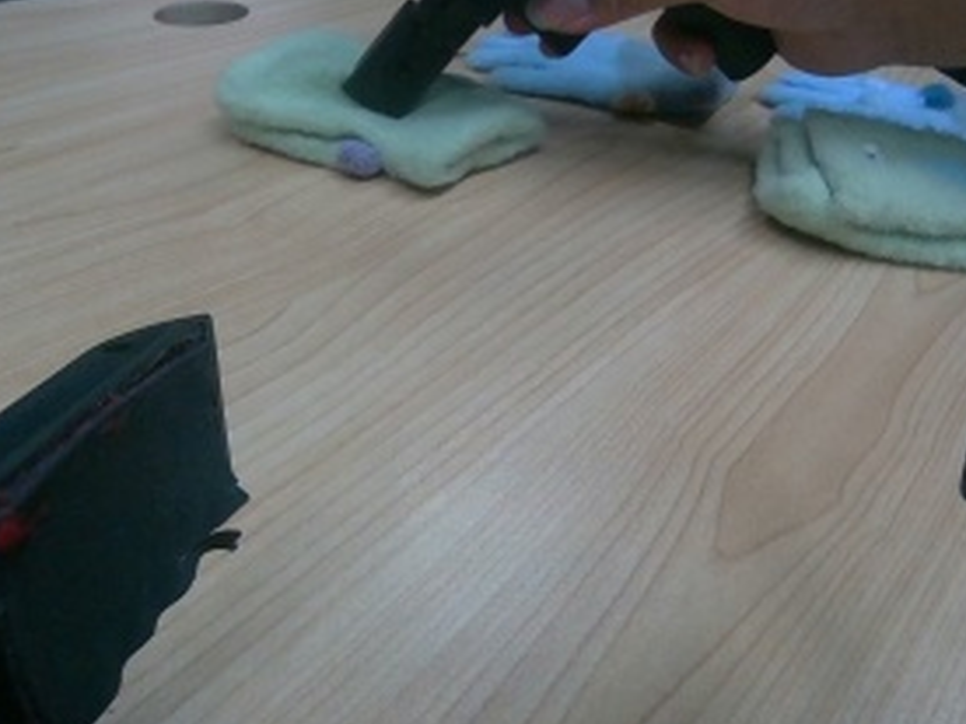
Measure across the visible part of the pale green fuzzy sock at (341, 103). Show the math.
Actual size ≈ 11.3 cm
Endpoints: (228, 66), (510, 160)
Size in pixels = √((510 - 228)² + (160 - 66)²) = 297 px
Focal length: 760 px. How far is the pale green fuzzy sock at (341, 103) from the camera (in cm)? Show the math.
Distance from the camera = focal length × actual size / size in pixels = 760 × 11.3 / 297 = 28.9 cm
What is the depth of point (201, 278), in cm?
21.9
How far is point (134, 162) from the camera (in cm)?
27.4
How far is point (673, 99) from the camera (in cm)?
32.7
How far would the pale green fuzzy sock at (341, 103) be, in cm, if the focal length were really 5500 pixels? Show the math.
Distance from the camera = focal length × actual size / size in pixels = 5500 × 11.3 / 297 = 209.3 cm
